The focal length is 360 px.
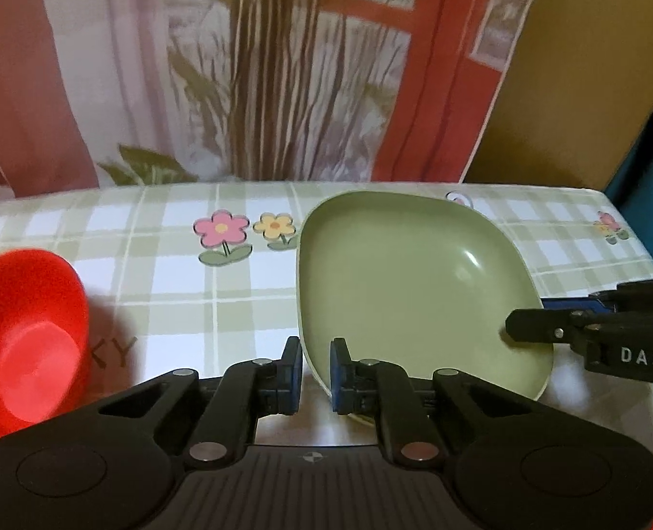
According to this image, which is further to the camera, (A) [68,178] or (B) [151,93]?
(A) [68,178]

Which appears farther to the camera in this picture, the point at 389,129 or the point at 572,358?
the point at 389,129

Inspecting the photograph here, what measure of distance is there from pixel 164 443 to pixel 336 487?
1.49 inches

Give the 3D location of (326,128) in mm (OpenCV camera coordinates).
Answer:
(1, -126, 318)

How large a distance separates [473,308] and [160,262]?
0.694ft

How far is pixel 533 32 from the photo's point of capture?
10.21 inches

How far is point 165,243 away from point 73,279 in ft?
0.308

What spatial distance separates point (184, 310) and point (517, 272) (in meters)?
0.212

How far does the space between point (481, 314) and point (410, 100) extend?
0.202 meters

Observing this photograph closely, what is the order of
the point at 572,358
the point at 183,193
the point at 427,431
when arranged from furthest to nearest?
the point at 183,193
the point at 572,358
the point at 427,431

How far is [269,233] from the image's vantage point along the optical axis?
10.52 inches

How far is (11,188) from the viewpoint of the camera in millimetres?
272

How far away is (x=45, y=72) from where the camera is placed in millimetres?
193

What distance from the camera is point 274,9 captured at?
0.704 feet

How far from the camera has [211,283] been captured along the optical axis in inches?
9.09

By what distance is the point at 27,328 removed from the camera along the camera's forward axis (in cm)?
17.1

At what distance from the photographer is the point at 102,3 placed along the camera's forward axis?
0.168 m

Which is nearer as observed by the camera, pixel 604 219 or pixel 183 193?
pixel 183 193

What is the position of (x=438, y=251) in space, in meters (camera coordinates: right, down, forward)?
(0.075, -0.009, 0.234)

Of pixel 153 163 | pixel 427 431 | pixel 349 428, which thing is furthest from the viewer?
pixel 153 163

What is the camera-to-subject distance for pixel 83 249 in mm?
227

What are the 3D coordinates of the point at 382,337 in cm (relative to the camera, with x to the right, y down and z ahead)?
(3.0, 3.9, 19.1)

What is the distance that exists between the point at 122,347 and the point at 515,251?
253 mm
